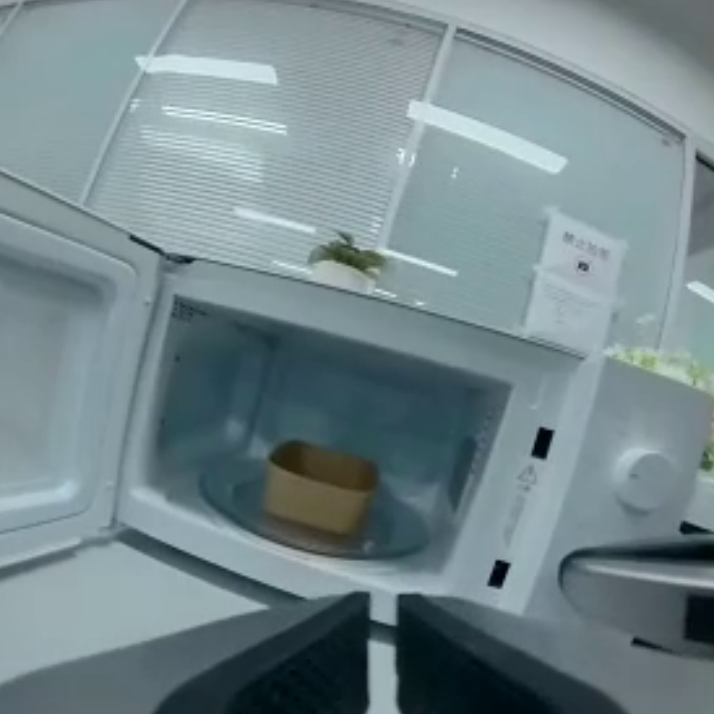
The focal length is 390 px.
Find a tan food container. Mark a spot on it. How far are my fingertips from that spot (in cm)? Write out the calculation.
Where the fingertips would meet: pixel (401, 588), depth ≈ 11.0 cm
Tan food container: pixel (314, 485), depth ≈ 34.5 cm
Ahead = object depth − fingertip depth = 34.5 − 11.0 = 23.5 cm
Right of the fingertips ≈ -6.2 cm
Down from the fingertips ≈ 1.7 cm
Total distance = √(ahead² + right² + down²) = √(23.5² + (-6.2)² + 1.7²) = 24.4 cm
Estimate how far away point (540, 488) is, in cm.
26.6
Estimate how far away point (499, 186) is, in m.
1.226
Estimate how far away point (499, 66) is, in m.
1.198
